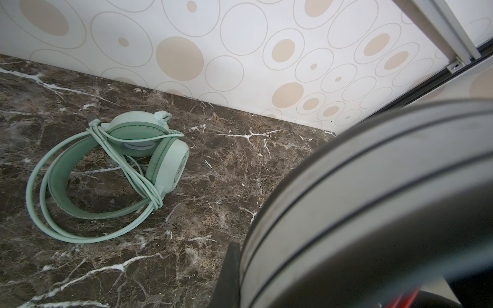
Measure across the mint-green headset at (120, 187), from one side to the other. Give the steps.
Actual size ≈ 17.5 cm
Opposite edges: (73, 135), (146, 217)
Size in the image = √((146 - 73)² + (217 - 135)²) = 110 px
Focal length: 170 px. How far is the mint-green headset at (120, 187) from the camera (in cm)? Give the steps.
Depth = focal length × actual size / size in the image = 170 × 17.5 / 110 = 27.0 cm
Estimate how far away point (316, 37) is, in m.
0.41
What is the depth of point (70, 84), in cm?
35.8
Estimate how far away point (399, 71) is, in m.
0.54
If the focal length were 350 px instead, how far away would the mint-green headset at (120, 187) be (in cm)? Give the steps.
Depth = focal length × actual size / size in the image = 350 × 17.5 / 110 = 55.7 cm
